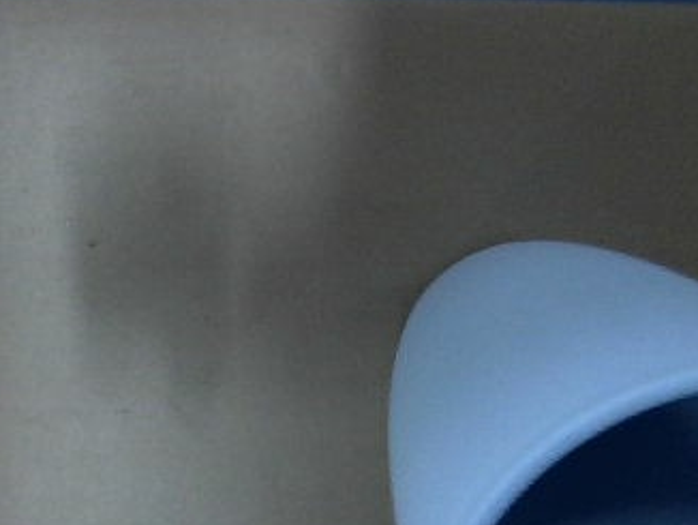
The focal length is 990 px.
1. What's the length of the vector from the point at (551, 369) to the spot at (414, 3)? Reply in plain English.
I'd say 0.095 m.
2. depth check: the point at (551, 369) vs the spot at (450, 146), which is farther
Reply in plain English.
That's the spot at (450, 146).
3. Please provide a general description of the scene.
The view shows a plain, greyish-beige surface with soft shadows and paler patches of light across it. A smooth, light blue object with a rounded outline and a dark blue inner area extends out of the frame at the lower right. A thin strip of blue is also visible along the top edge.
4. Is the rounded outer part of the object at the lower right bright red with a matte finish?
No, it is light blue.
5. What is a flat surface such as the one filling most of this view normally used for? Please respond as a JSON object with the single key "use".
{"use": "supporting objects placed on it"}
